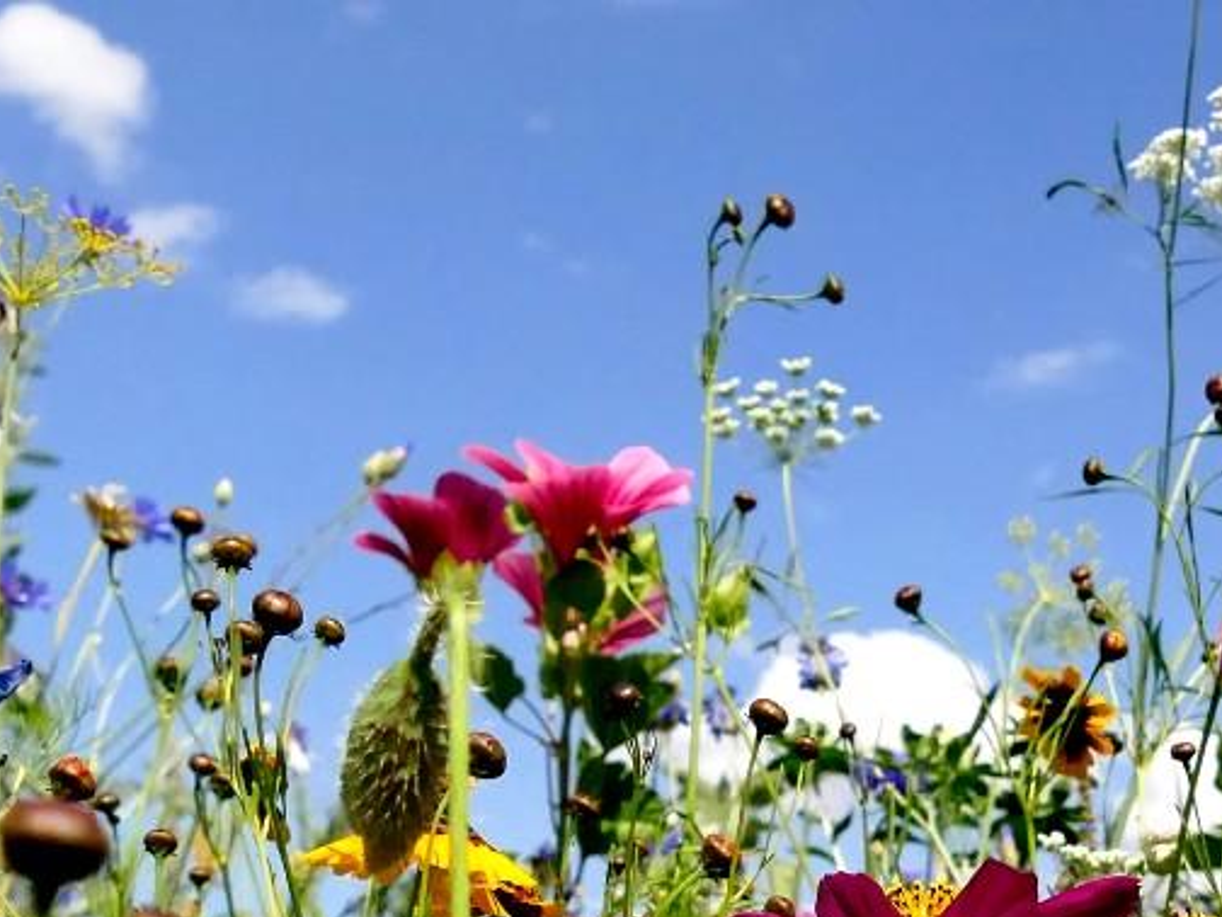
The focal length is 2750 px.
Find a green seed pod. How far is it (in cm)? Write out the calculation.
Location: (398, 755)
Edges: (377, 876), (435, 607)
Size in the image = √((435 - 377)² + (876 - 607)²) = 275 px
Physical size ≈ 4.4 cm
Distance from the camera = focal length · physical size / size in the image = 2750 · 4.4 / 275 = 44.0 cm
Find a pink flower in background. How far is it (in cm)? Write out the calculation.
Location: (585, 493)
Edges: (466, 457), (689, 496)
Size in the image = √((689 - 466)² + (496 - 457)²) = 226 px
Physical size ≈ 4.6 cm
Distance from the camera = focal length · physical size / size in the image = 2750 · 4.6 / 226 = 56.0 cm
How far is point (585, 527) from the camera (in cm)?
56.5
